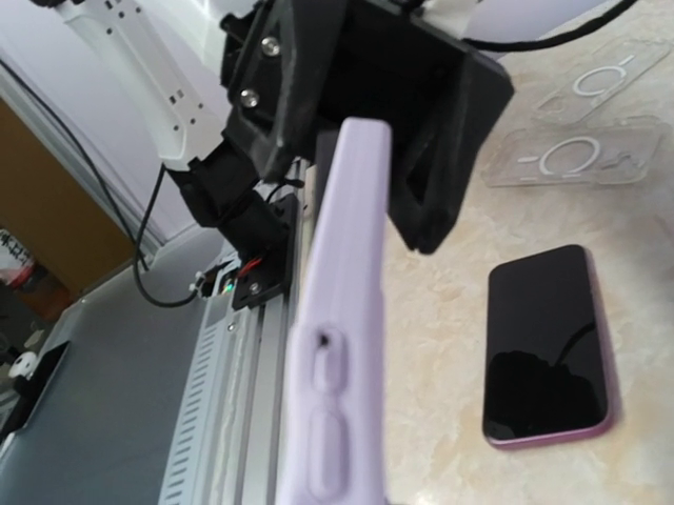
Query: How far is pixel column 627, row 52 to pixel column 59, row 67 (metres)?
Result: 0.740
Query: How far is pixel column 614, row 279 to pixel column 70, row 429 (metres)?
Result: 0.587
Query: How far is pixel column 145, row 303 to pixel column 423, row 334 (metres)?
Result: 0.475
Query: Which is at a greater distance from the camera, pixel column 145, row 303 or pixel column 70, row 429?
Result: pixel column 145, row 303
